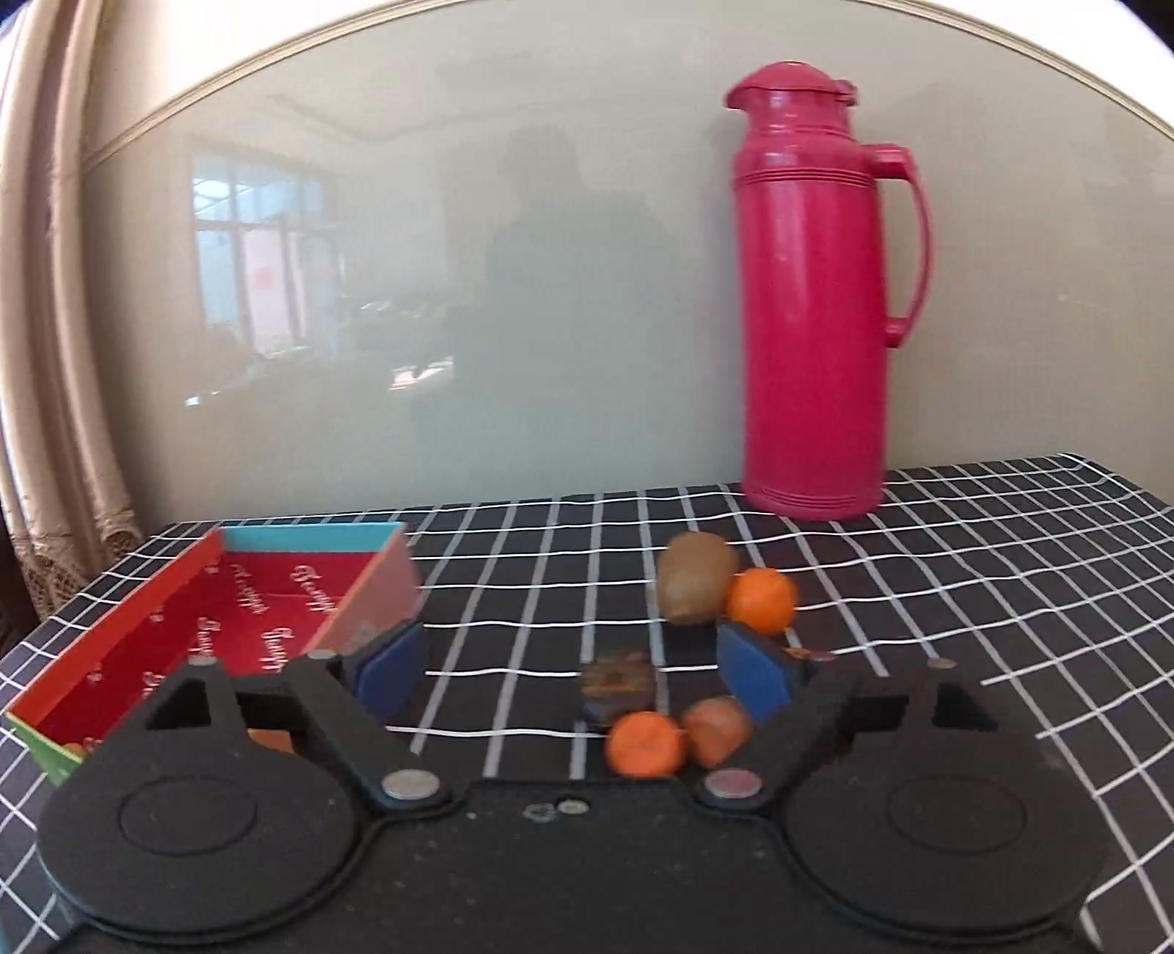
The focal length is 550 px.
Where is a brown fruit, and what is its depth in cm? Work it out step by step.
Pixel: (698, 564)
Edges: (658, 565), (726, 592)
Apparent size = sqrt((726 - 658)**2 + (592 - 565)**2) = 73 px
Physical size ~ 4.1 cm
Depth = focal length * physical size / apparent size = 550 * 4.1 / 73 = 30.9 cm
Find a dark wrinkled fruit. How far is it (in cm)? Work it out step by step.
Pixel: (617, 687)
Edges: (583, 696), (654, 684)
Apparent size = sqrt((654 - 583)**2 + (696 - 684)**2) = 72 px
Physical size ~ 3.2 cm
Depth = focal length * physical size / apparent size = 550 * 3.2 / 72 = 24.4 cm
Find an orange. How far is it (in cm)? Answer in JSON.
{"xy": [760, 597], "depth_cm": 27.8}
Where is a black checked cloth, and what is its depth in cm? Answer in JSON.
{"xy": [1033, 574], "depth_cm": 28.4}
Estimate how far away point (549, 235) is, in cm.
46.7
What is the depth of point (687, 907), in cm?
3.9
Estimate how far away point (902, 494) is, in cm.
44.0
